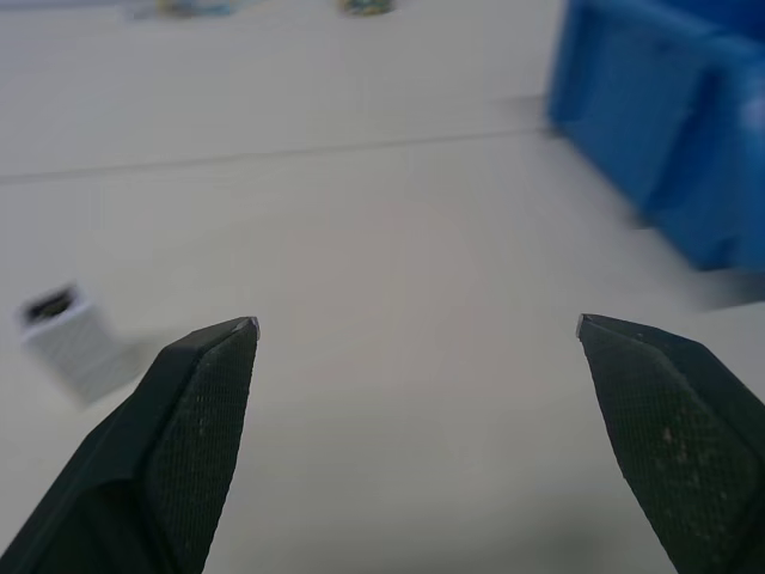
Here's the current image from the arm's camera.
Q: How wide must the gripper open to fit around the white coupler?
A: 2.1 centimeters.
